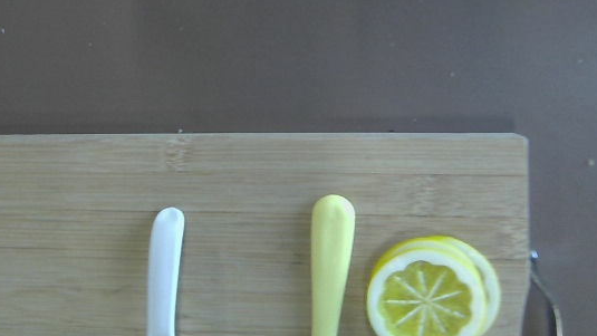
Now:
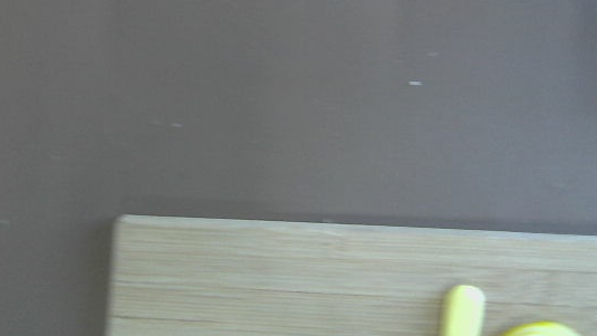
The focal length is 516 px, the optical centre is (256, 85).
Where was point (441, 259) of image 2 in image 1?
[306, 166]
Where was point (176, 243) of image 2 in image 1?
[5, 163]
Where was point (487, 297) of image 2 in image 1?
[362, 209]
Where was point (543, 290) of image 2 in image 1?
[432, 199]
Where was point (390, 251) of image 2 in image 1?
[245, 160]
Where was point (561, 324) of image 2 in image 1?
[456, 238]
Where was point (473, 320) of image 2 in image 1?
[344, 236]
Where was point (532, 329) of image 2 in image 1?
[416, 245]
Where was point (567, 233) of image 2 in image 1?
[468, 131]
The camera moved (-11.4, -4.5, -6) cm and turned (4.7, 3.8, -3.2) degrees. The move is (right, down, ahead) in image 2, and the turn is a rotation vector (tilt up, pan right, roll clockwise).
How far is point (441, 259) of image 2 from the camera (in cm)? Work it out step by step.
In image 1: (306, 166)
Lens distortion: small
With the camera's turn undone = (306, 166) rotated by (-4.7, -3.8, 3.2) degrees = (266, 211)
Parallax in x = 266 - 441 = -175 px
Pixels from centre = 266 - 256 = 10 px
Depth = (focal length × move right - pixels from centre × move ahead) / parallax = (516 × (-11.4) - 10 × (-6)) / (-175) = (-5882.4 - (-60)) / (-175) = -5822.4 / (-175) = 33.3 cm
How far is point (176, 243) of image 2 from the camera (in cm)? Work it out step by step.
In image 1: (5, 163)
Lens distortion: small
With the camera's turn undone = (5, 163) rotated by (-4.7, -3.8, 3.2) degrees = (-49, 195)
Parallax in x = -49 - 176 = -225 px
Pixels from centre = -49 - 256 = -305 px
Depth = (focal length × move right - pixels from centre × move ahead) / parallax = (516 × (-11.4) - (-305) × (-6)) / (-225) = (-5882.4 - 1830) / (-225) = -7712.4 / (-225) = 34.3 cm
